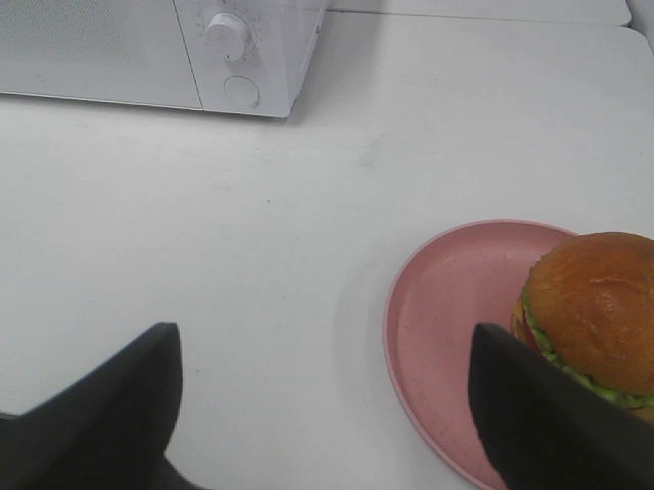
What's the 3D distance the burger at x=598, y=307 to the pink plate at x=450, y=296? [inches] A rough figure will do. Number only.
5
Point x=215, y=425 from point x=16, y=261, distance? [inches] A rough figure will do. Number only.
9
Judge whether the pink plate at x=450, y=296 lies more than 36 in away from the camera.
No.
